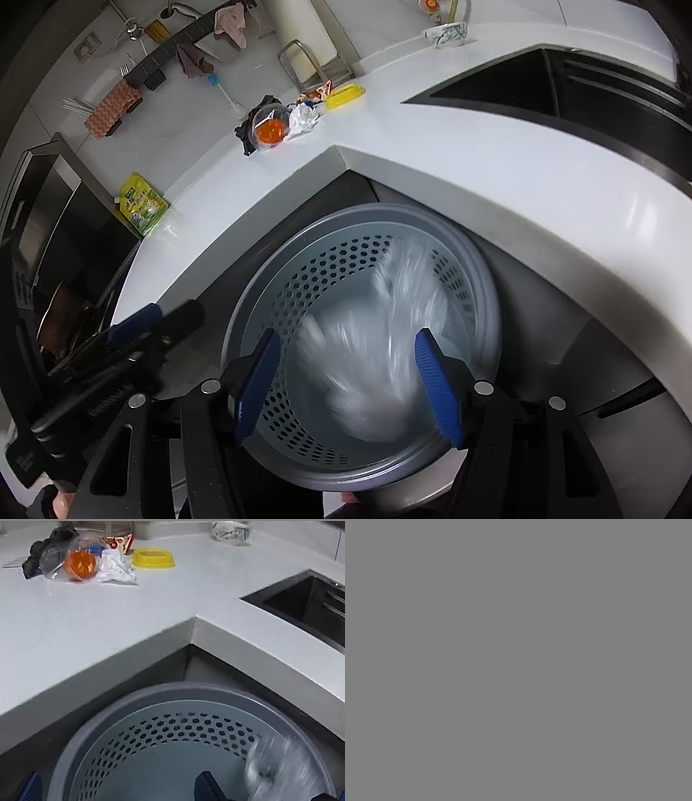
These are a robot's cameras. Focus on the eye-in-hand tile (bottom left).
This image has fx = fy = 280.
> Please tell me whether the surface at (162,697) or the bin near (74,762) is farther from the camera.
The surface at (162,697)
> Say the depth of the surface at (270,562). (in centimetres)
~59.5 centimetres
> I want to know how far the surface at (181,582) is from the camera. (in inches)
~15.1 inches
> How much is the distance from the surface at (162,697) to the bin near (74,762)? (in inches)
~4.6 inches
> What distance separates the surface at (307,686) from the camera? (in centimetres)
~24.0 centimetres
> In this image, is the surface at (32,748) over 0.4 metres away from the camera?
No
